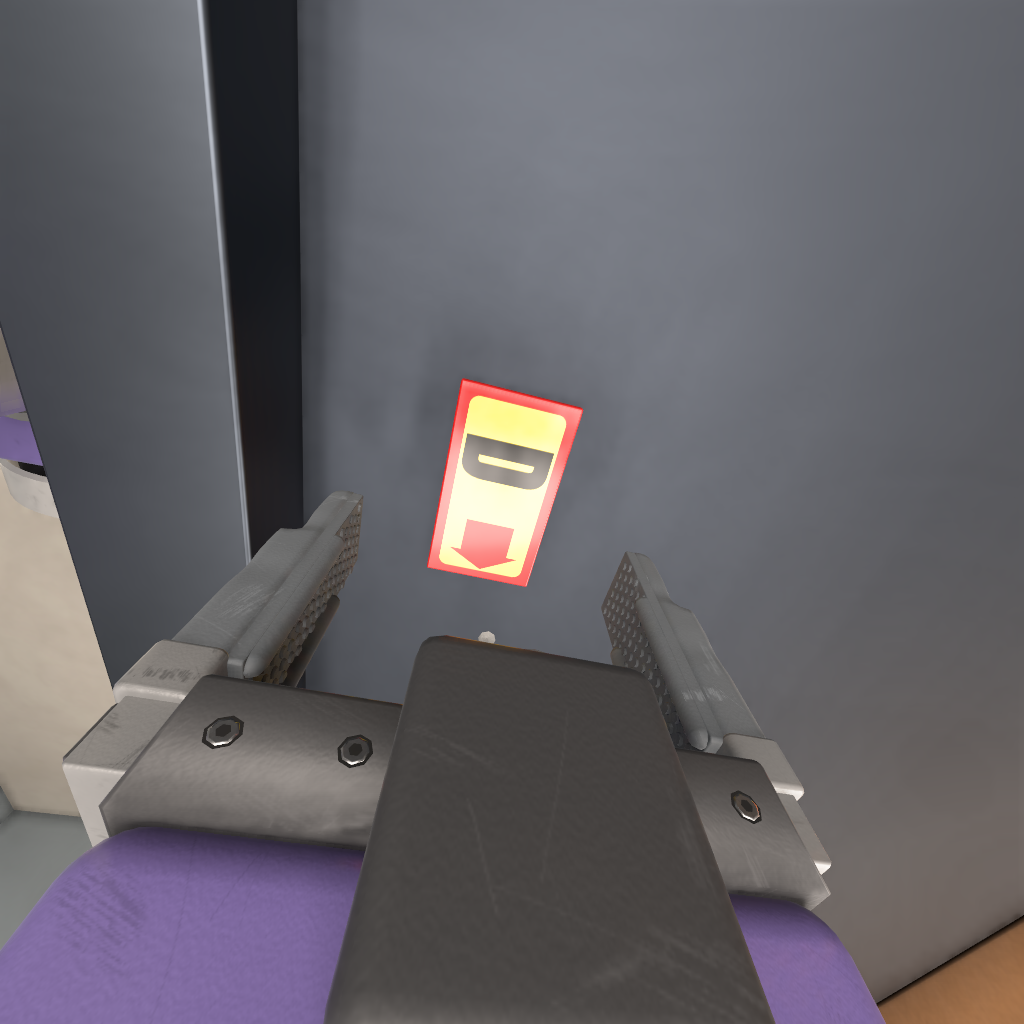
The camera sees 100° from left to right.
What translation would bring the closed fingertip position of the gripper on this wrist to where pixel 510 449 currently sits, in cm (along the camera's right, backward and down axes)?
(0.7, -3.8, -4.5)

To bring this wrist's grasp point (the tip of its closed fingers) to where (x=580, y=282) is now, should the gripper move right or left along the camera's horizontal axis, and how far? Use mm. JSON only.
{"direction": "right", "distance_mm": 35}

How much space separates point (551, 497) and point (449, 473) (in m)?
0.050

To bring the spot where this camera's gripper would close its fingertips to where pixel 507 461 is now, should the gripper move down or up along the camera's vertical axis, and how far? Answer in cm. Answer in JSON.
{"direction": "up", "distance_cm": 4.0}

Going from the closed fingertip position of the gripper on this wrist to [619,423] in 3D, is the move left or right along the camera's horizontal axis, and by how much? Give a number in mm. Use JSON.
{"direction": "right", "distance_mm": 57}

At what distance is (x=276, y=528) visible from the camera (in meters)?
0.186

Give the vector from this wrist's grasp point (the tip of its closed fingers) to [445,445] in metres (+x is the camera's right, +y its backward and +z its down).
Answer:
(-0.023, -0.041, -0.047)

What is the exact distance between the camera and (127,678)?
0.069m

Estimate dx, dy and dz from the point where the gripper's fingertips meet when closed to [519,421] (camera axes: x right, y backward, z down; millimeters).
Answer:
(11, -32, -56)

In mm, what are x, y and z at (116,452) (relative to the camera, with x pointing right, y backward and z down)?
(-137, -147, -21)

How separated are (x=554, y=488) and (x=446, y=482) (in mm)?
52

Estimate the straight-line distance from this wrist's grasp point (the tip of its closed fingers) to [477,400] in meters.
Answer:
0.071

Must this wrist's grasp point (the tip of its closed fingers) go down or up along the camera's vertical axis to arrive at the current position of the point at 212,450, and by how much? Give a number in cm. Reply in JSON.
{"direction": "up", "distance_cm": 3.7}

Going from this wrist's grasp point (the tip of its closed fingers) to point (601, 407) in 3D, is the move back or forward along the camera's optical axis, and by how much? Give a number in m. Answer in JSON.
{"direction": "forward", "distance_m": 0.034}

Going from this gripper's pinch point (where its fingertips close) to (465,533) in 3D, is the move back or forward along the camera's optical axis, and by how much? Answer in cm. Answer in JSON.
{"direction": "forward", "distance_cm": 5.8}

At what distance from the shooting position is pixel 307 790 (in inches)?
2.14

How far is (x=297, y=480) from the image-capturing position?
19.8 centimetres

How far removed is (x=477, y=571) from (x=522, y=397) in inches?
3.72

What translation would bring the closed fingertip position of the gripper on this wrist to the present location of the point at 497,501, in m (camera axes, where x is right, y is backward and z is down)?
(0.001, -0.050, -0.021)

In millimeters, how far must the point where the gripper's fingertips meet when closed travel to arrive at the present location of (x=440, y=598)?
95
